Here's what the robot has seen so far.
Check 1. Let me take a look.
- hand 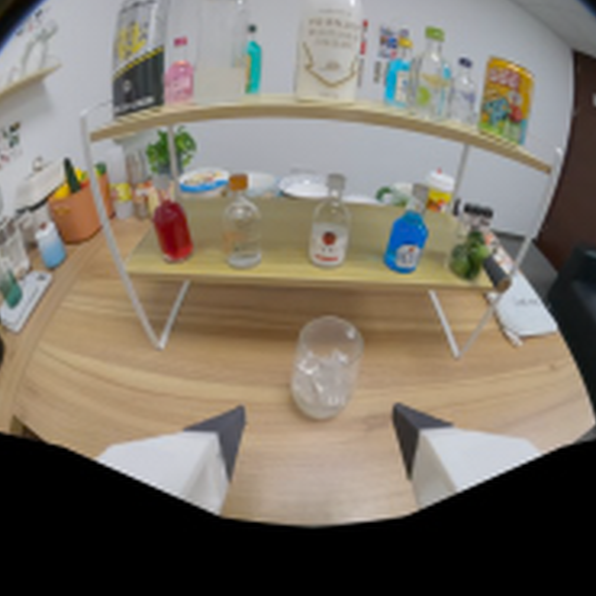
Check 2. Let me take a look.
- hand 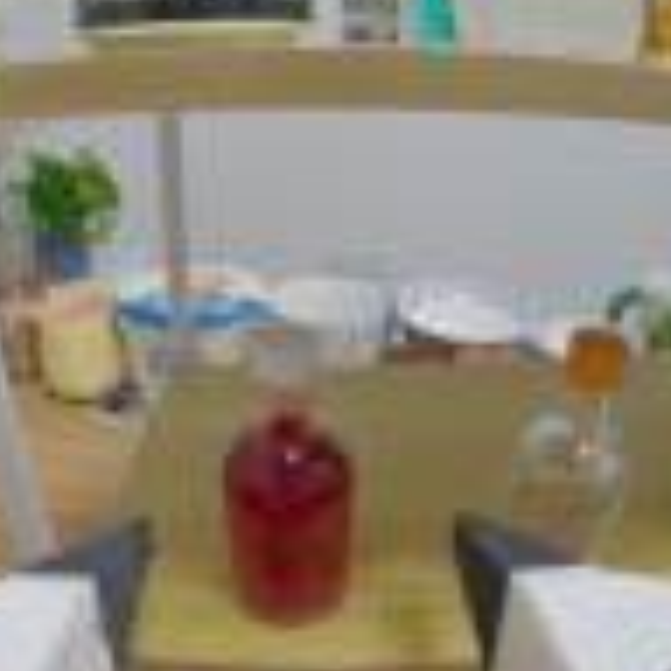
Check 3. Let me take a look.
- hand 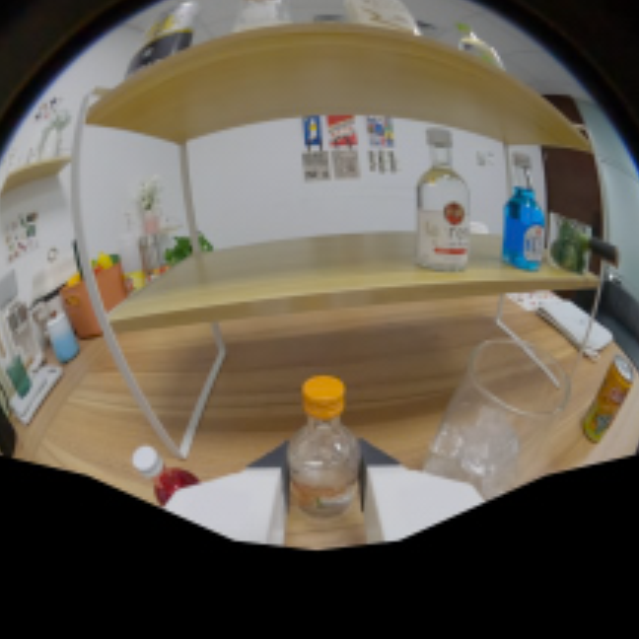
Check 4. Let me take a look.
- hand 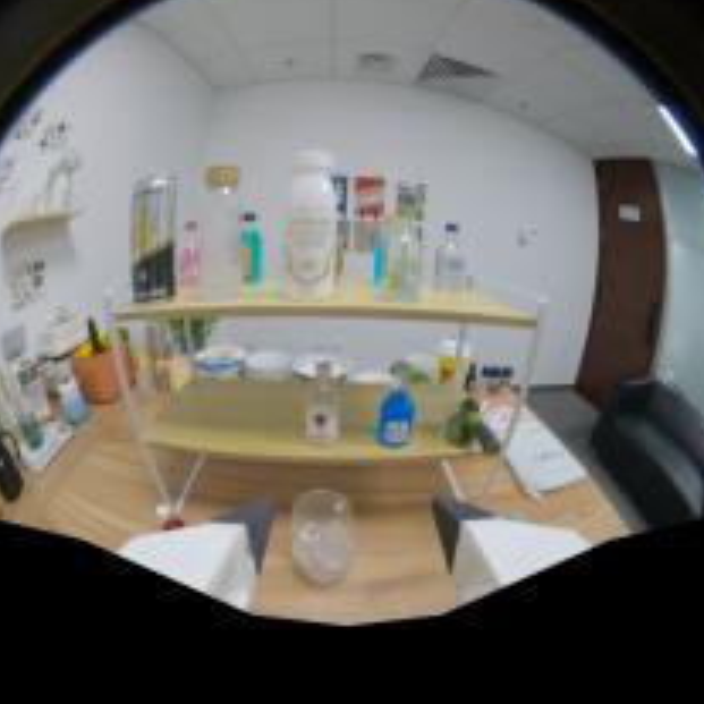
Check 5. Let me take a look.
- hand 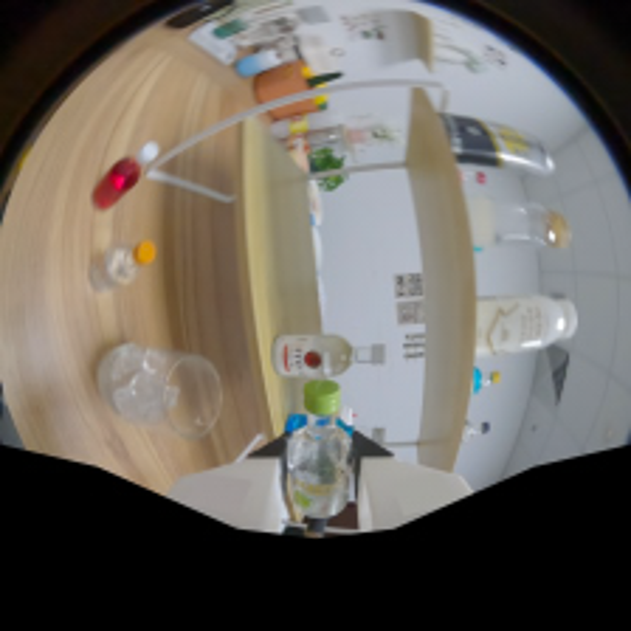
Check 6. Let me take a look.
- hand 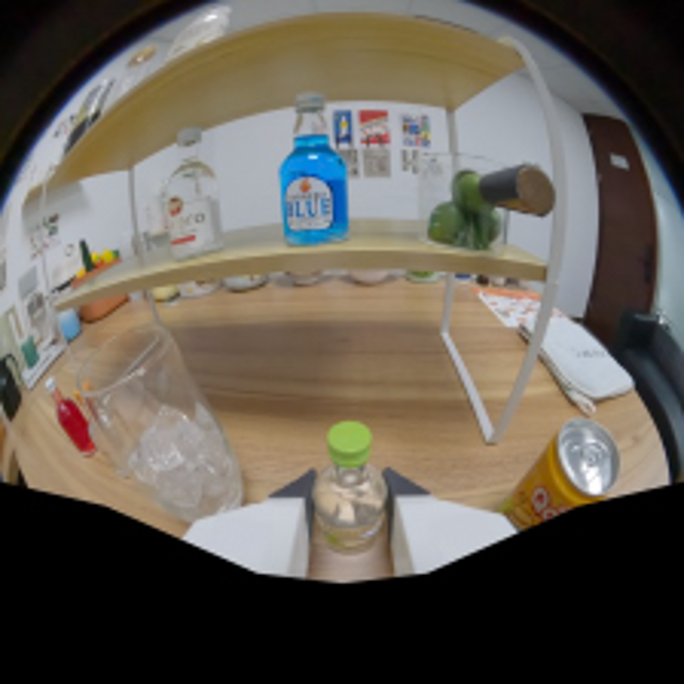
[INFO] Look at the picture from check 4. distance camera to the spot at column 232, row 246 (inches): 10.4
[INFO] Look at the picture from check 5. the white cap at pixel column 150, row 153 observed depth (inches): 5.2
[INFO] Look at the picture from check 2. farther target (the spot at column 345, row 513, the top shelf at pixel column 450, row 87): spot at column 345, row 513
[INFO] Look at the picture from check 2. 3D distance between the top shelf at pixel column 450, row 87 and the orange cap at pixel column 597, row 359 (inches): 3.5
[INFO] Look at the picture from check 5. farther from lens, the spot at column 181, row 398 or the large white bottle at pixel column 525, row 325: spot at column 181, row 398
